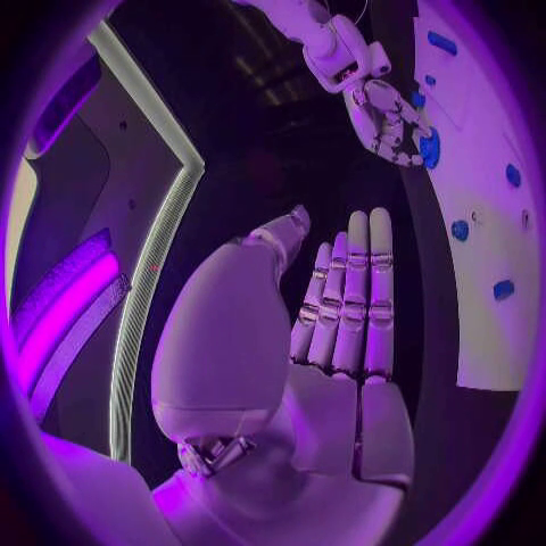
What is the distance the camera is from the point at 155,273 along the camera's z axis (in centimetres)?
121.2

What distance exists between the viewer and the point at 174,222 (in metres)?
1.343

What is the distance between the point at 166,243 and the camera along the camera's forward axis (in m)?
1.292

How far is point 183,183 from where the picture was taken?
4.600 feet

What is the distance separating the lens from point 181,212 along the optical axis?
138.6cm
